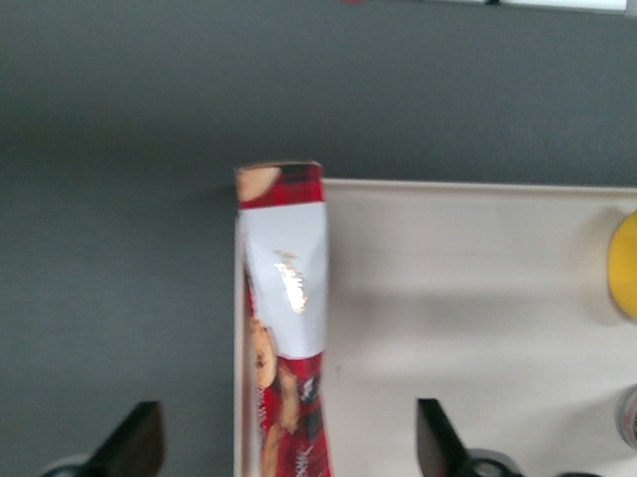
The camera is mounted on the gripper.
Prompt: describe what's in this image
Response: A wrist-camera view of a red and white cookie package on the left edge of a whitish tray on a dark grey surface, with a yellow object partly in view at right and black gripper fingers at the bottom.

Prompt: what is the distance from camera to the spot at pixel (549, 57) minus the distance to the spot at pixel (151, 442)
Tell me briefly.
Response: The spot at pixel (549, 57) is farther by 21.3 cm.

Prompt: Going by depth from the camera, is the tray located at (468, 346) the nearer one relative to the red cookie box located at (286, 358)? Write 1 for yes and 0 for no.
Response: 0

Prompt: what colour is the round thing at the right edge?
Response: Yellow

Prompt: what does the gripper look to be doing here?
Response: Probably picking or placing items at a tray

